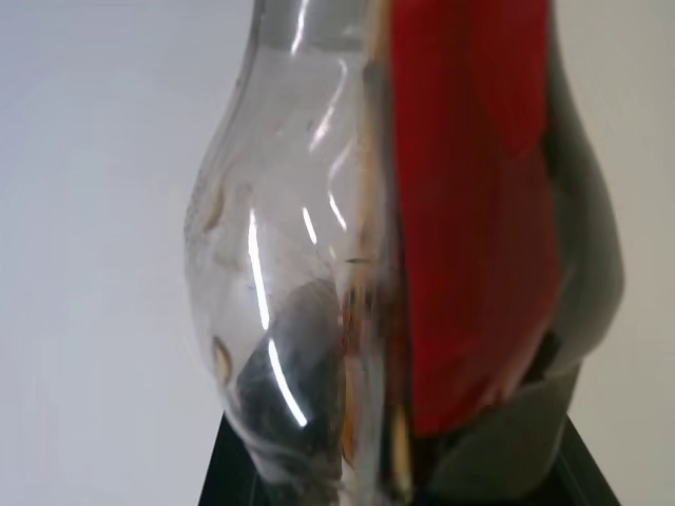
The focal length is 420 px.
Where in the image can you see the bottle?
(315, 264)

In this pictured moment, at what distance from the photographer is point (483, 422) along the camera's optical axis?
0.059 m

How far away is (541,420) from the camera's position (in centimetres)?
6.3

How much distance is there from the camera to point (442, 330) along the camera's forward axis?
0.129 metres

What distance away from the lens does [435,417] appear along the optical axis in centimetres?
5.7

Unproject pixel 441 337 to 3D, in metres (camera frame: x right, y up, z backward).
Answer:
(0.030, -0.024, -0.123)

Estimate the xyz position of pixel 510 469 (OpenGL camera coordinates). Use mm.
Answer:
(24, -29, -57)

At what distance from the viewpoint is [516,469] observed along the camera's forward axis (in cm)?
5.7

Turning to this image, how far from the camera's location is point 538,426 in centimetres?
6.1

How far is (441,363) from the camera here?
0.276 ft

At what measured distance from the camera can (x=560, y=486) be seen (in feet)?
0.191
